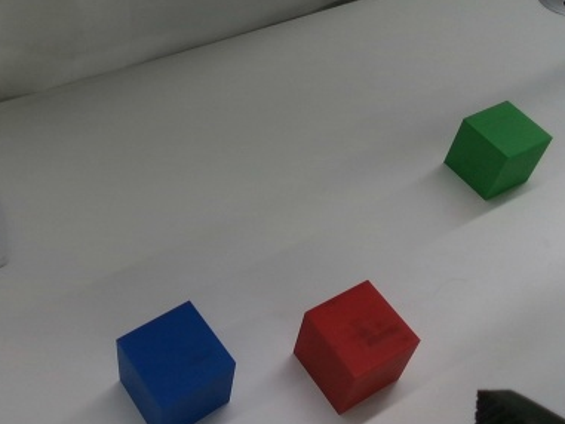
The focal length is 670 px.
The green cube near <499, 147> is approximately 7 cm in width.
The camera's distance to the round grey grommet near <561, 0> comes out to 69 cm.
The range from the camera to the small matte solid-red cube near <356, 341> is 37 cm.
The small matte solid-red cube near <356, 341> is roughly 6 cm across.
